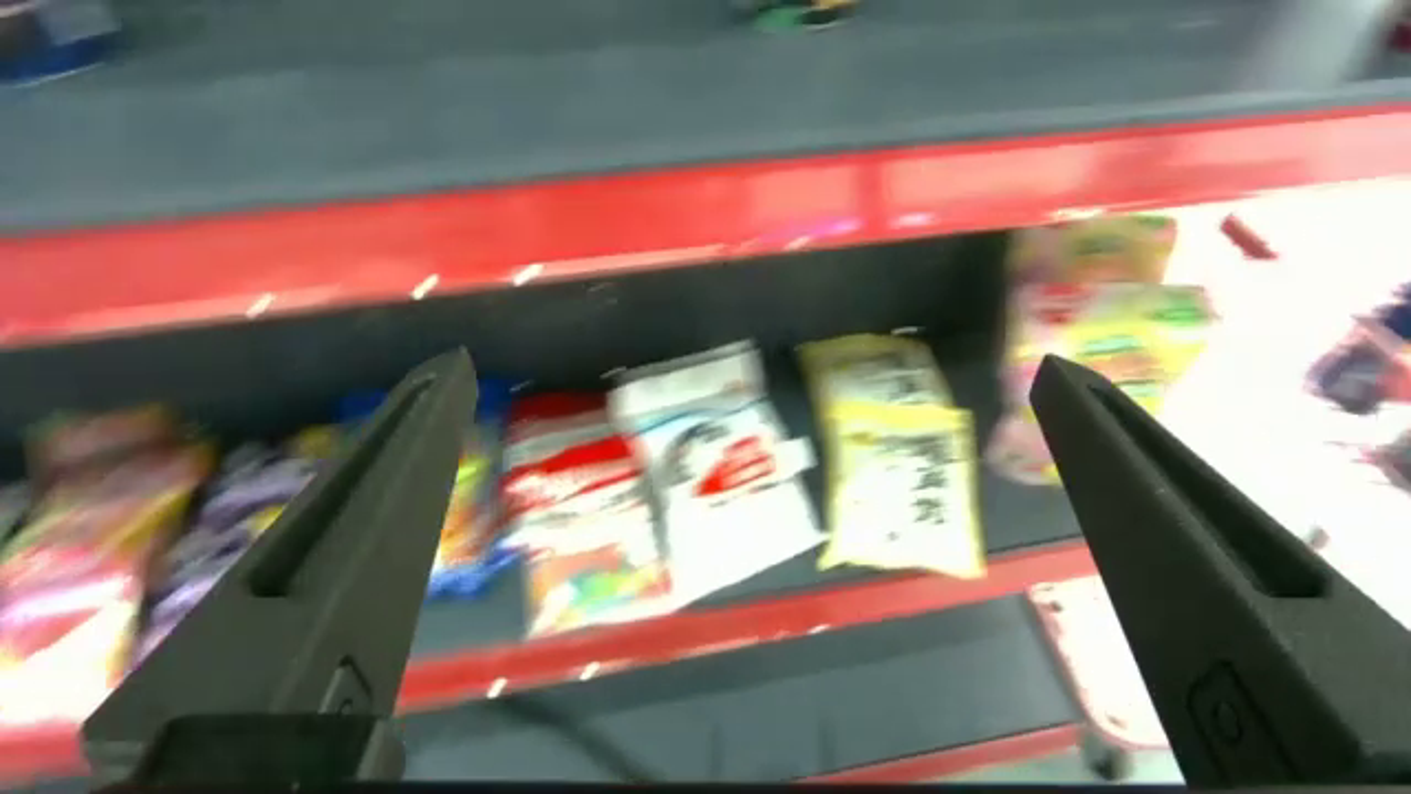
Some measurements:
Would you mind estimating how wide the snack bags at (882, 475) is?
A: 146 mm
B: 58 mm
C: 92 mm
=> A
